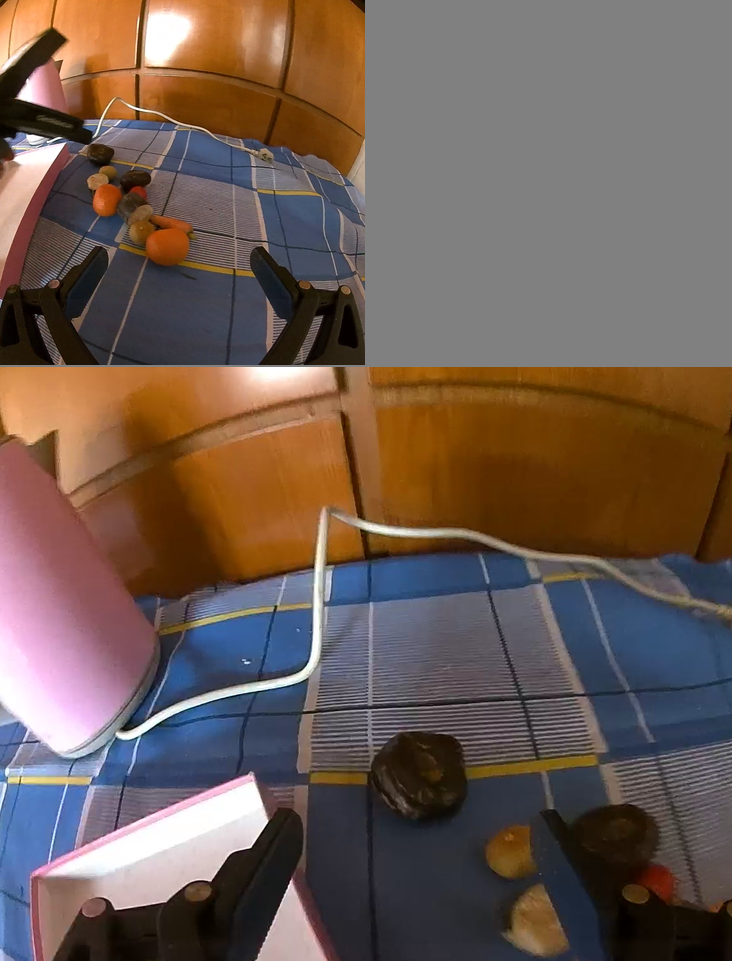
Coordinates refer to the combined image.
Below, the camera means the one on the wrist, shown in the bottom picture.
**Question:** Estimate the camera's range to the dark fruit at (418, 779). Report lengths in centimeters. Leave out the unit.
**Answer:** 17.2

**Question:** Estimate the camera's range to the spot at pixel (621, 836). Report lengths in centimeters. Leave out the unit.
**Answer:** 13.4

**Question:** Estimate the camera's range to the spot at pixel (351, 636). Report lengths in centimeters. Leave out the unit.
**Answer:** 28.0

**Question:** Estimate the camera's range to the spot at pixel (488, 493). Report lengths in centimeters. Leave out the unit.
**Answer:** 31.2

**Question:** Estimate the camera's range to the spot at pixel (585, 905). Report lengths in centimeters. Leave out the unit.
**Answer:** 5.9

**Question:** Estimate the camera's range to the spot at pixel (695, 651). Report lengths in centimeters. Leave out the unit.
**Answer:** 21.0

